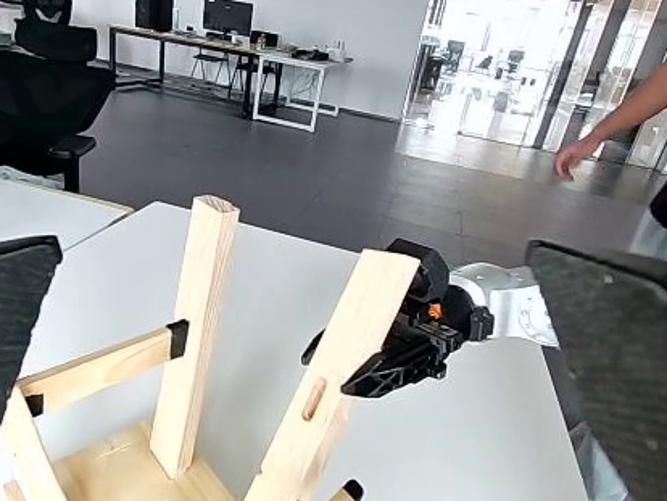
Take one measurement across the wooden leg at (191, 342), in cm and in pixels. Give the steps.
Physical size ≈ 22.6 cm
Opposite edges: (167, 475), (217, 199)
Apparent size = √((217 - 167)² + (475 - 199)²) = 280 px
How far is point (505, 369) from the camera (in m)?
0.607
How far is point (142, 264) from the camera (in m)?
0.711
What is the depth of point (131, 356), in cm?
33.0
